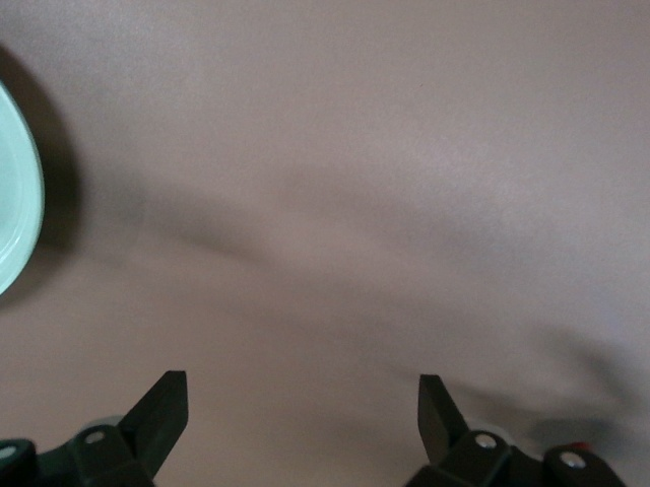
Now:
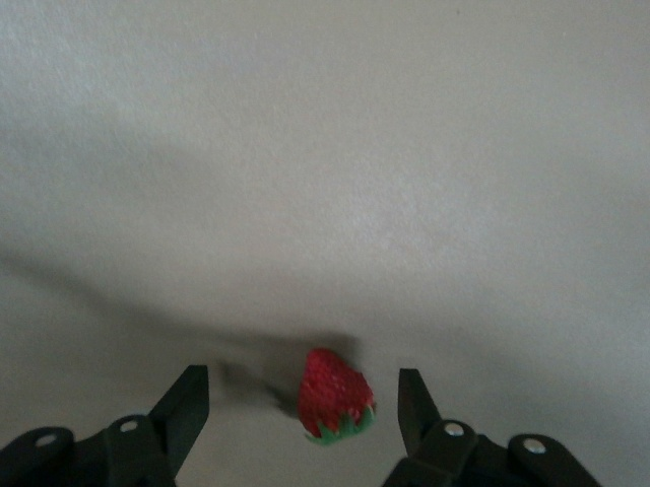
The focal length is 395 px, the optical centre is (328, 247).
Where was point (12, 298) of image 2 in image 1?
[385, 403]
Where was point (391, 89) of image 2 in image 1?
[558, 303]
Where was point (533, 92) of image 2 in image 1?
[632, 293]
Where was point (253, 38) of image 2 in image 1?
[496, 290]
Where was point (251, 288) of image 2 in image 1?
[482, 393]
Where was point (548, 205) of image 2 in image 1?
[633, 345]
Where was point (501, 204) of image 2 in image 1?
[606, 347]
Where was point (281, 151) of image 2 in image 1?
[503, 336]
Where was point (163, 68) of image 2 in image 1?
[455, 308]
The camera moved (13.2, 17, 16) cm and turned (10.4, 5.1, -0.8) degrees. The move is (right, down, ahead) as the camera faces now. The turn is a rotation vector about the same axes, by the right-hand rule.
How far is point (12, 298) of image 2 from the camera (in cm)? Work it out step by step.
Same point in image 1: (385, 403)
Lens distortion: small
Without the rotation = (385, 403) rotated by (-10.4, -5.1, 0.8) degrees = (350, 492)
Shift in x = 350 - 12 = 338 px
Pixels from centre = 350 - 328 = 22 px
Depth = (focal length × move right - pixels from centre × move ahead) / shift = (395 × 13.2 - 22 × 16) / 338 = (5214 - 352) / 338 = 4862 / 338 = 14.4 cm
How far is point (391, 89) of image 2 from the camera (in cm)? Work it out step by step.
Same point in image 1: (558, 303)
Lens distortion: small
Without the rotation = (558, 303) rotated by (-10.4, -5.1, 0.8) degrees = (520, 377)
Shift in y = 377 - 89 = 288 px
Pixels from centre = 377 - 247 = 130 px
Depth = (focal length × move down - pixels from centre × move ahead) / shift = (395 × 17 - 130 × 16) / 288 = (6715 - 2080) / 288 = 4635 / 288 = 16.1 cm
